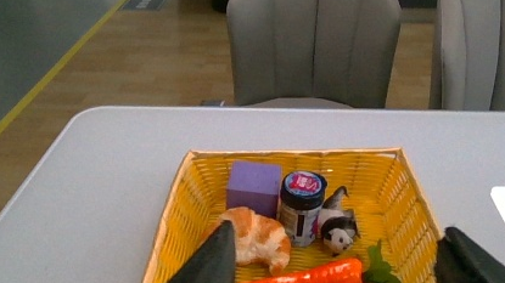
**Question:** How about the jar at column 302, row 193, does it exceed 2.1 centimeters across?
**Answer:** Yes.

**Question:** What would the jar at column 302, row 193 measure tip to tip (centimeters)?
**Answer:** 8.5

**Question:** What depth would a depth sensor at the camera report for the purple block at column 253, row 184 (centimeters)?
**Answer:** 54.2

